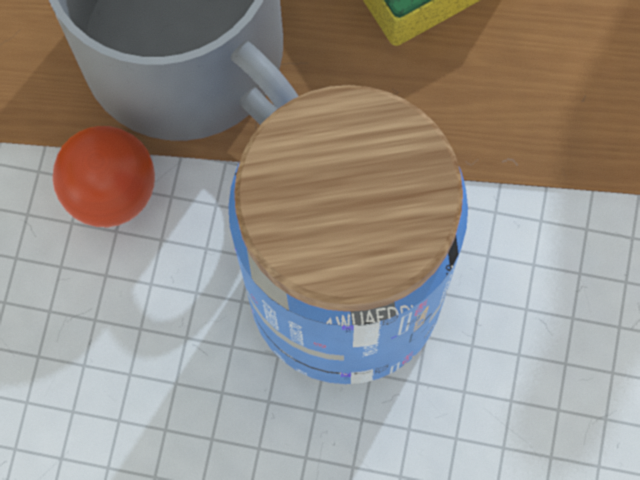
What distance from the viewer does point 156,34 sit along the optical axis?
0.642 meters

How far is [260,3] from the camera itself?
55.3 centimetres

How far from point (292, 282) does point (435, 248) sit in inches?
1.88

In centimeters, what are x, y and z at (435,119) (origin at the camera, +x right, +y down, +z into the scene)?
(5.1, -5.3, 63.4)

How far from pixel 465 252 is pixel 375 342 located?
0.116 metres

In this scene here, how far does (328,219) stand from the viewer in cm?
47.0

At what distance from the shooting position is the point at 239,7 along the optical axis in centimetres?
64.5

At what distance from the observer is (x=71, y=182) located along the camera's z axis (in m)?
0.588

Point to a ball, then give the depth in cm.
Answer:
(103, 176), 58.5 cm

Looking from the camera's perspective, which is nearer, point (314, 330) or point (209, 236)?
point (314, 330)

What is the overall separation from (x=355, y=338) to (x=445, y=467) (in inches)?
4.61

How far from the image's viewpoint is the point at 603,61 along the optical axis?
64.0 cm

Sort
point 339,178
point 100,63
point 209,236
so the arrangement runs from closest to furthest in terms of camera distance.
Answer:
1. point 339,178
2. point 100,63
3. point 209,236

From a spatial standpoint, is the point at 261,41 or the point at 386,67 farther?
the point at 386,67

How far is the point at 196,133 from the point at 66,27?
0.305 feet

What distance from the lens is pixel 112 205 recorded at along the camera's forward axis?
59.0 cm

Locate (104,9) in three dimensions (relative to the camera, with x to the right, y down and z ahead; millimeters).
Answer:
(-97, -103, 645)

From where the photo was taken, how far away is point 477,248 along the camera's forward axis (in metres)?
0.621
